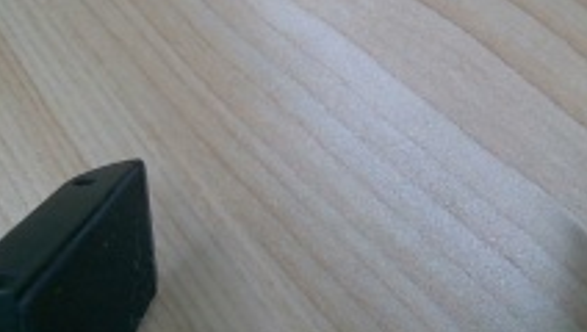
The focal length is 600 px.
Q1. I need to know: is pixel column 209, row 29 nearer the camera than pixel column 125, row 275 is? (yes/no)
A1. no

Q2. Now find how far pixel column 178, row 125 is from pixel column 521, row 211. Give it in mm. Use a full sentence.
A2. The distance from pixel column 521, row 211 to pixel column 178, row 125 is 66 mm.

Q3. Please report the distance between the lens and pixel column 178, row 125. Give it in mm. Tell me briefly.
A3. The camera depth at pixel column 178, row 125 is 118 mm.

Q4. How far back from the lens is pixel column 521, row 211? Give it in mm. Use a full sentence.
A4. In this image, the depth of pixel column 521, row 211 is roughly 106 mm.

